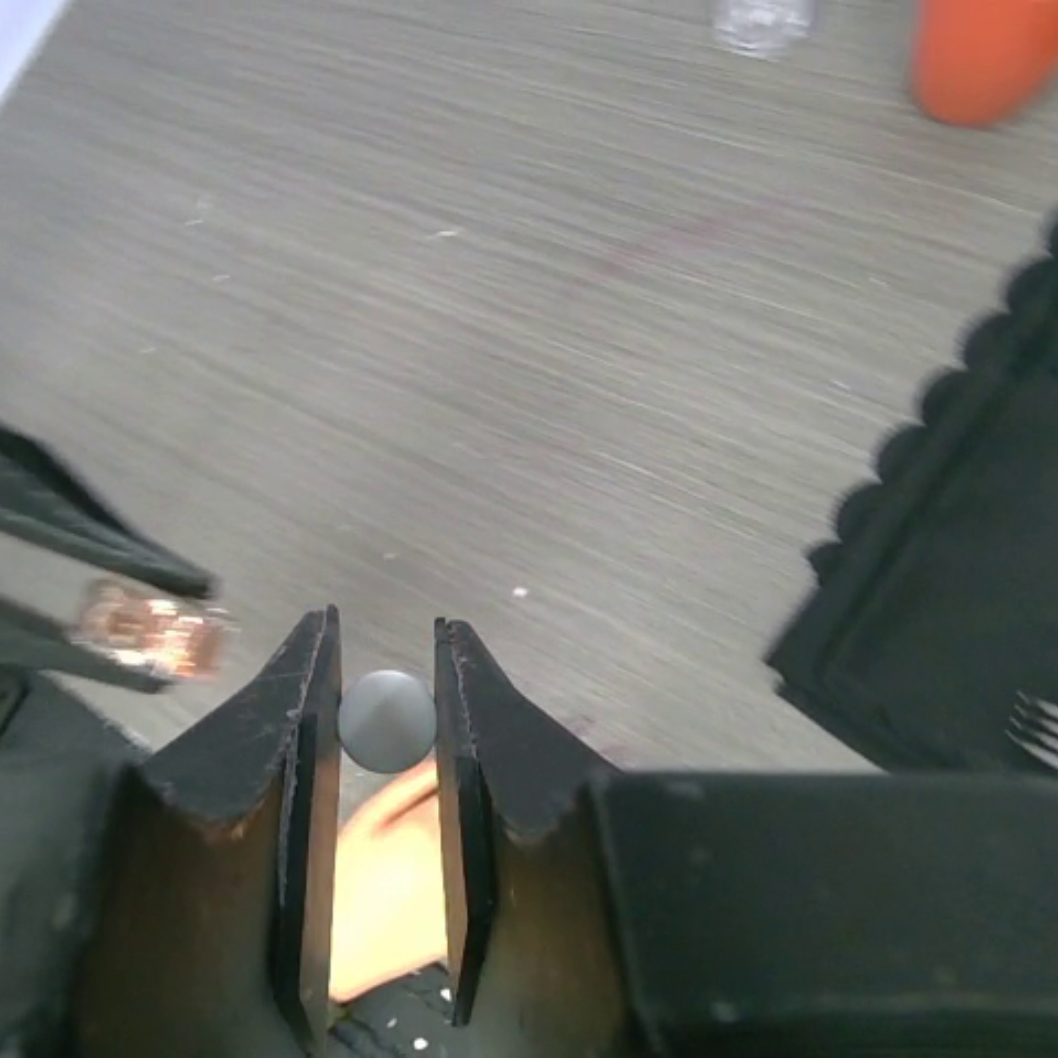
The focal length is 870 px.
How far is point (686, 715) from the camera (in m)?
0.44
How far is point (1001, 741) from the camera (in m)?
0.39
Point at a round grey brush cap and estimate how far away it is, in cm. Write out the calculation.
Pixel: (389, 706)
Opposite edges: (386, 671), (386, 772)
Size in the image = 772 − 671 = 101 px
Actual size ≈ 1.4 cm
Distance from the camera = focal length × actual size ÷ size in the image = 870 × 1.4 ÷ 101 = 12.1 cm
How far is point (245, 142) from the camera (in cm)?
61.2
